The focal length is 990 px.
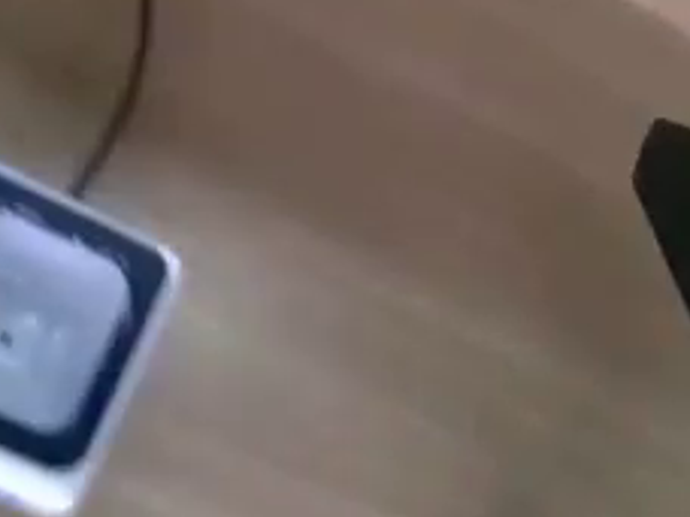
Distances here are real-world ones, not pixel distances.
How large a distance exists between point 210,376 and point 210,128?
0.378 ft

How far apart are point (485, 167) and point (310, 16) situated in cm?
11.9

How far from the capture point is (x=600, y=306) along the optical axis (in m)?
0.543

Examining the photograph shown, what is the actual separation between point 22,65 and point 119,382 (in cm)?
15.4

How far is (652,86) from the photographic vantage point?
0.582m

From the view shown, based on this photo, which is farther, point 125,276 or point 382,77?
point 382,77

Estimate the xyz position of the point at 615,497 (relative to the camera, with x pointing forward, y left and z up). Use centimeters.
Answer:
(52.7, -13.0, -11.7)

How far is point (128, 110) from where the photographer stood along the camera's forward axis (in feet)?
1.457

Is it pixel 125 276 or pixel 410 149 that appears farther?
pixel 410 149

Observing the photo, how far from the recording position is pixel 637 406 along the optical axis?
1.780 ft

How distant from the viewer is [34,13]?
432 mm

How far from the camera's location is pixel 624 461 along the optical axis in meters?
0.533

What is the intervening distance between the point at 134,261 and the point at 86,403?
0.058 meters

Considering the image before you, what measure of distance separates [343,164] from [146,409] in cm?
15.3

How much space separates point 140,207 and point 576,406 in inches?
9.51

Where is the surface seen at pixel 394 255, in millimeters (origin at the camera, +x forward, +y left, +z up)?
(493, -22, 2)

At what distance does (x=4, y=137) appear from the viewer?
16.45 inches

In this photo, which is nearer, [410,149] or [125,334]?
[125,334]

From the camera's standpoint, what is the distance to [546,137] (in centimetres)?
54.5

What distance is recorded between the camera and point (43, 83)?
43.0cm

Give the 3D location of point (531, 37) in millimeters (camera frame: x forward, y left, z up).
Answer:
(549, -96, 119)
